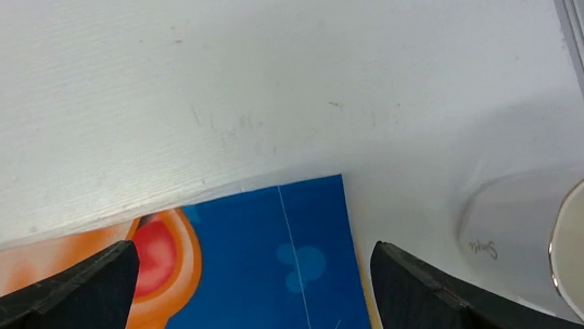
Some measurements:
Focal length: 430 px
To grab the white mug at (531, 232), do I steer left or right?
right
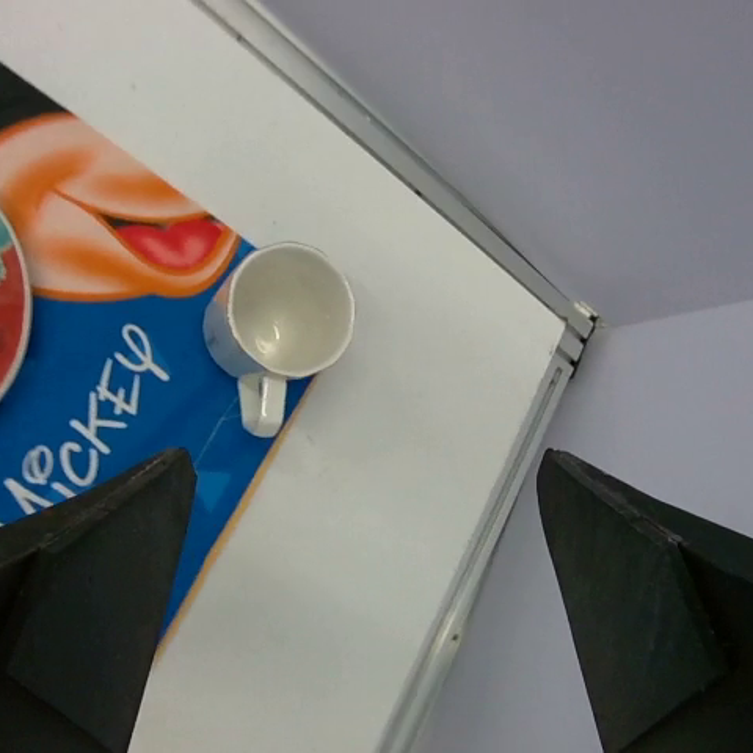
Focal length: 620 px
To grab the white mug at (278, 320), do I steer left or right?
left
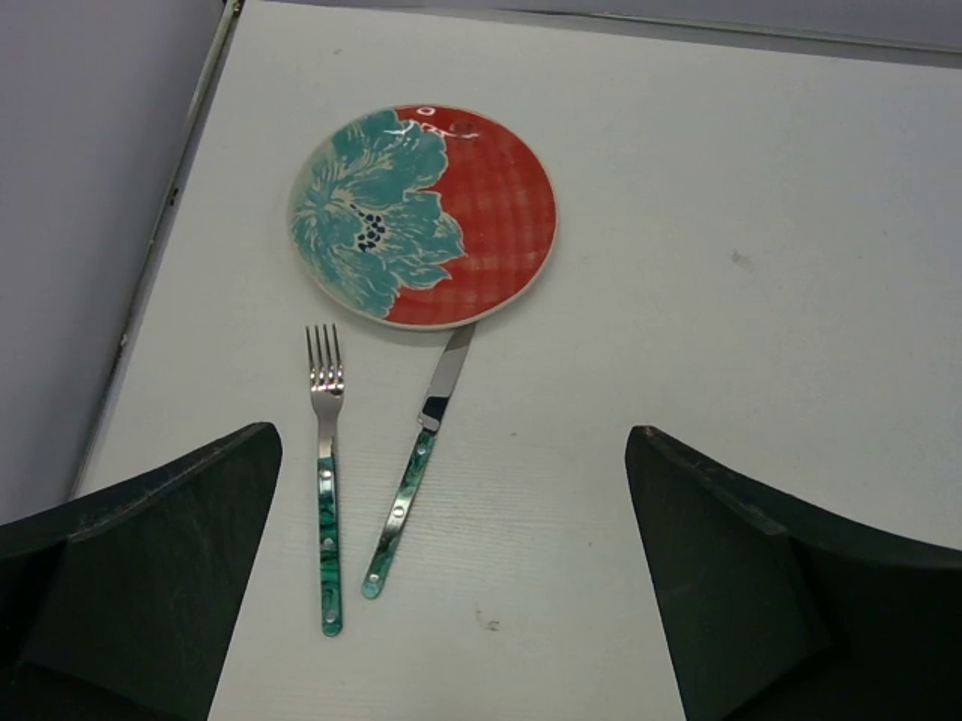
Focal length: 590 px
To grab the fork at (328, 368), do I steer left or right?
left
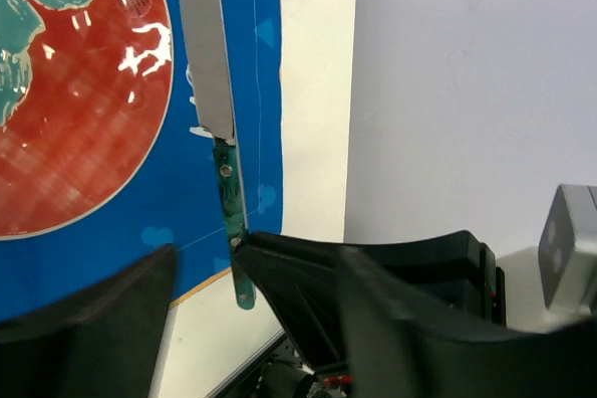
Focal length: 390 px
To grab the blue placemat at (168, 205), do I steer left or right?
left
